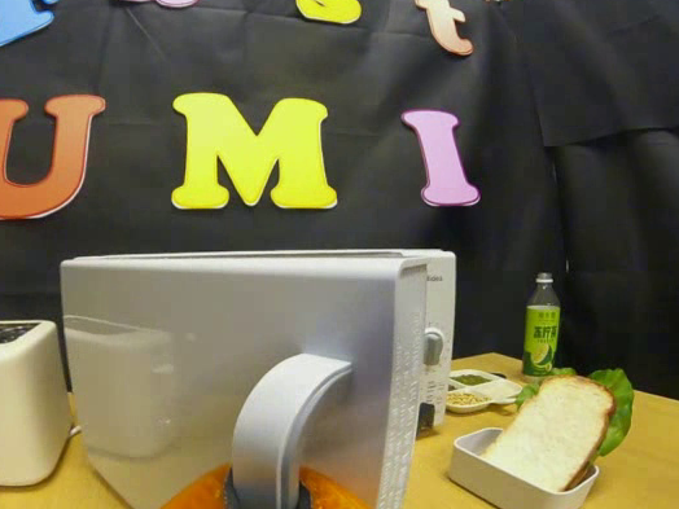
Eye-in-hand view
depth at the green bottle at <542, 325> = 0.620 metres.
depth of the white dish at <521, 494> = 0.265 metres.
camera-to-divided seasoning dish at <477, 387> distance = 0.601 metres.
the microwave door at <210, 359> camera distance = 0.152 metres.
